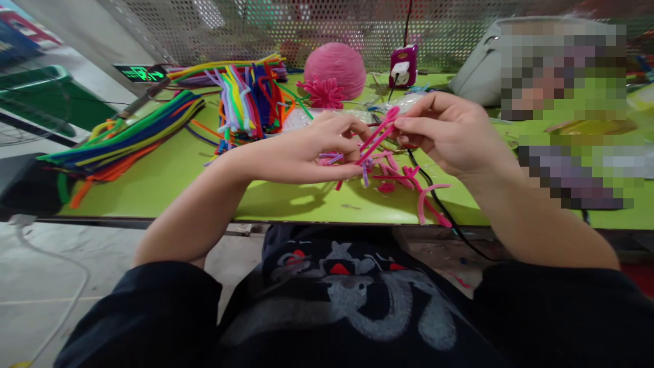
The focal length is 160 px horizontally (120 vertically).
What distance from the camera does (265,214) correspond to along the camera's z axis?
24.4cm

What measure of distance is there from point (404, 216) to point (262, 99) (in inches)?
16.02

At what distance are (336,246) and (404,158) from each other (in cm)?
25.4

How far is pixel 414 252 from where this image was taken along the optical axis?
3.112 feet

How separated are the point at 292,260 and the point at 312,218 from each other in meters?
0.112

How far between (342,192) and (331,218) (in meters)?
0.057

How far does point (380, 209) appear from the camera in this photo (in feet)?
0.781

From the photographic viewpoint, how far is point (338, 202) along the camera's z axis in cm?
24.6

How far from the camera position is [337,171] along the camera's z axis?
15.0 cm

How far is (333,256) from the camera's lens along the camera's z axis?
27.2 centimetres

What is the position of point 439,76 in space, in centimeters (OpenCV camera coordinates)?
(32.6, -43.0, 47.9)

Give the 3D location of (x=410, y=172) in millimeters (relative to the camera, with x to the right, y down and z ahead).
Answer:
(140, -29, 277)

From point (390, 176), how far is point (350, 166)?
0.145 m

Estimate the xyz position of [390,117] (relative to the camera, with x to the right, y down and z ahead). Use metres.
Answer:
(0.070, -0.105, 0.186)

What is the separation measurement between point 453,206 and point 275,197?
0.274 m

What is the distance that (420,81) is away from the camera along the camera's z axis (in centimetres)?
46.8

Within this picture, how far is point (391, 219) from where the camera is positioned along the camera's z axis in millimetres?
230

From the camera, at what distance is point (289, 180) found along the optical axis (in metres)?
0.143
